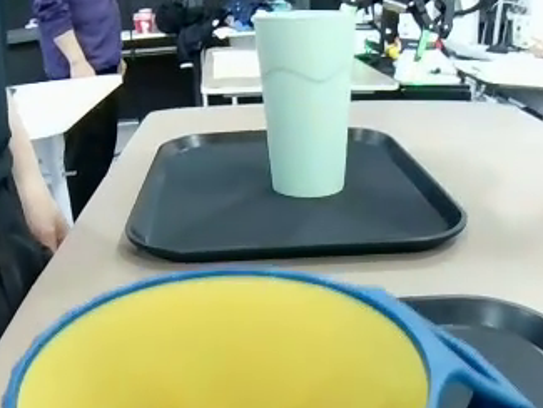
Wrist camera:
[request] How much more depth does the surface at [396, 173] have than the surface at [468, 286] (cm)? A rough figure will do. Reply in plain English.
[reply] The offset in depth of the surface at [396, 173] relative to the surface at [468, 286] is 22 cm.
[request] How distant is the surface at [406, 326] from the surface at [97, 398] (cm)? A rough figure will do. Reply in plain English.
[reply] Going straight from the surface at [97, 398] to the surface at [406, 326] covers 7 cm.
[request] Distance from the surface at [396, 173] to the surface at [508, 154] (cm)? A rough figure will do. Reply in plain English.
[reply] A string stretched from the surface at [508, 154] to the surface at [396, 173] would measure 17 cm.
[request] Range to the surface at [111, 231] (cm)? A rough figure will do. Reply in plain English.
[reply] Measured from the camera, the surface at [111, 231] is 48 cm away.
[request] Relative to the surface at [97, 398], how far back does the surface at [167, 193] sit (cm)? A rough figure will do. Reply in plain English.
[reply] With the surface at [97, 398] set to zero depth, the surface at [167, 193] sits at 43 cm.
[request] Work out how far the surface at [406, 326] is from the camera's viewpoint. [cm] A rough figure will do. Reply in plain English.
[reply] The picture puts the surface at [406, 326] at a depth of 12 cm.
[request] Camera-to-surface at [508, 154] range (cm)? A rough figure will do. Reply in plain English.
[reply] From the lens, the surface at [508, 154] is about 67 cm away.
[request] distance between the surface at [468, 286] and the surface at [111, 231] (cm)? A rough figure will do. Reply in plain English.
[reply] Measured point to point, the surface at [468, 286] and the surface at [111, 231] are 28 cm apart.
